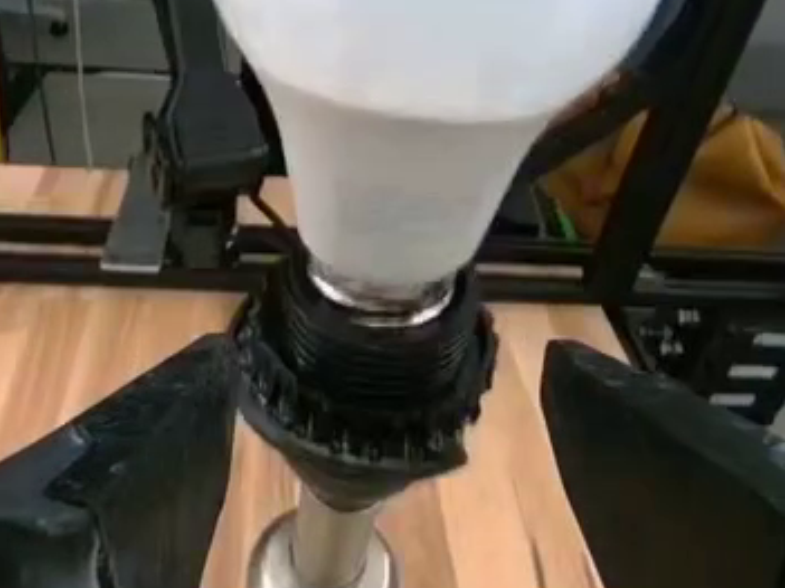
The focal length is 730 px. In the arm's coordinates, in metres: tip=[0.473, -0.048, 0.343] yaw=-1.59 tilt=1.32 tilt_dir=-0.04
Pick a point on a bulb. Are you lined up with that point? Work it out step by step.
Bulb: pixel (443, 39)
Where the gripper would land if lowered straight down: (371, 370)
Offset right in the image: about 0.000 m
Offset up in the image: about -0.005 m, ignoring height (the point only appears above the landing spot because of the viewpoint)
Image right, in the arm's axes = (cos(yaw), sin(yaw)) = (cos(-1.59), sin(-1.59)) = (-0.019, -1.000)
Image up, in the arm's axes = (-sin(yaw), cos(yaw)) = (1.000, -0.019)
Move = offset right * image right + offset up * image up = 0.000 * (-0.019, -1.000) + (-0.005) * (1.000, -0.019) = (-0.005, 0.000) m
Target = tip + move = (0.473, -0.048) + (-0.005, 0.000) = (0.468, -0.048) m
Length of the move = sqrt((-0.005)^2 + 0.000^2) = 0.005 m
Lined up (within 0.02 m)? 0.005 < 0.02, so yes
